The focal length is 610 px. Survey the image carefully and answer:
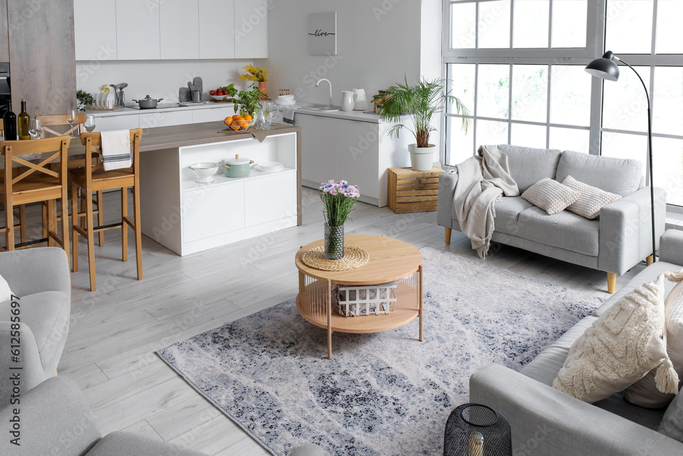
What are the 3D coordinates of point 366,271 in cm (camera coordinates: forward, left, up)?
(310, -13, -22)

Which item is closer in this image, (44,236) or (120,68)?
(44,236)

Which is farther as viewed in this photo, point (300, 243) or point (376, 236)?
point (300, 243)

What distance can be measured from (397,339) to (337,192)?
0.85m

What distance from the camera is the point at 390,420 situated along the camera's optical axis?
2572 millimetres

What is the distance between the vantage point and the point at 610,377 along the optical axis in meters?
1.82

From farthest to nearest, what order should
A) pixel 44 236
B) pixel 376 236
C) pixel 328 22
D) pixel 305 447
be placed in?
pixel 328 22, pixel 44 236, pixel 376 236, pixel 305 447

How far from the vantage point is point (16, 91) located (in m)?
5.44

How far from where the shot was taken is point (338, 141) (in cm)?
610

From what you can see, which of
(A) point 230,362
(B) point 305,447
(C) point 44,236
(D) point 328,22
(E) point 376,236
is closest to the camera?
(B) point 305,447

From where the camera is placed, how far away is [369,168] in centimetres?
581

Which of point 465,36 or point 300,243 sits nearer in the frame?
point 300,243

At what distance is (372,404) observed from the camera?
2691 millimetres

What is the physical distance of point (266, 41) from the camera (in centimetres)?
736

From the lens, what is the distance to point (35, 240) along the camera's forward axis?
3.89 meters

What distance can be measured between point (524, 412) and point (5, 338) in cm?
169

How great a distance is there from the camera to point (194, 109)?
6.69 meters

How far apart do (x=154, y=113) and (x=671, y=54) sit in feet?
15.4

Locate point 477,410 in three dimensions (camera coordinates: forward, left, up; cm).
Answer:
(171, -38, -51)

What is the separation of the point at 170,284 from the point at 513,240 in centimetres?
235

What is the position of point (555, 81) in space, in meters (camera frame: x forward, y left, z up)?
(5.10, -1.78, 1.21)

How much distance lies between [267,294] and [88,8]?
376 cm

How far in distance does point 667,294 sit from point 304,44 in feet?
16.9
